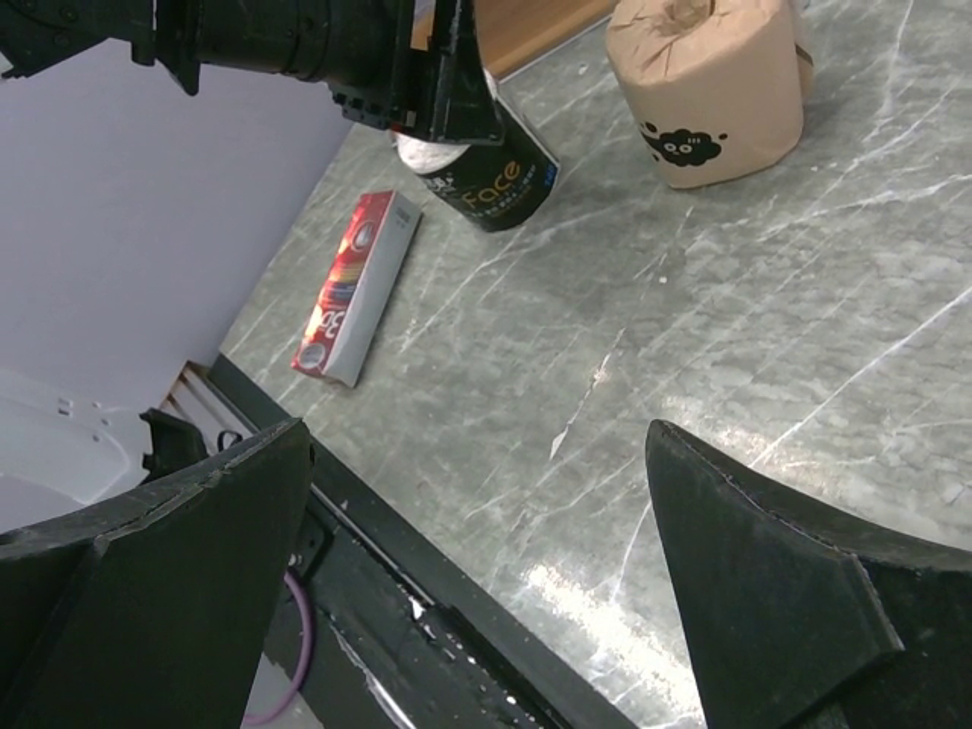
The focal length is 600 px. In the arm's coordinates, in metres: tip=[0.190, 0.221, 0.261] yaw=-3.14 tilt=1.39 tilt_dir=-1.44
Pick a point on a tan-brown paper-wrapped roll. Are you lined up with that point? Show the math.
Tan-brown paper-wrapped roll: pixel (706, 75)
Going straight down, the gripper lands at: (742, 566)
Gap right in the image: about 0.052 m (as if seen from straight overhead; perspective puts the point's pixel left of the landing spot)
Gap up in the image: about 0.256 m
Image right, in the arm's axes = (cos(yaw), sin(yaw)) = (cos(-3.14), sin(-3.14)) = (-1.000, -0.002)
Image up, in the arm's axes = (-sin(yaw), cos(yaw)) = (0.002, -1.000)
Move = gap right * image right + gap up * image up = 0.052 * (-1.000, -0.002) + 0.256 * (0.002, -1.000) = (-0.051, -0.256) m
New position = tip + move = (0.190, 0.221) + (-0.051, -0.256) = (0.139, -0.035) m
Length of the move = sqrt((-0.051)^2 + (-0.256)^2) = 0.261 m
Lined up (within 0.02 m)? 0.261 >= 0.02, so no
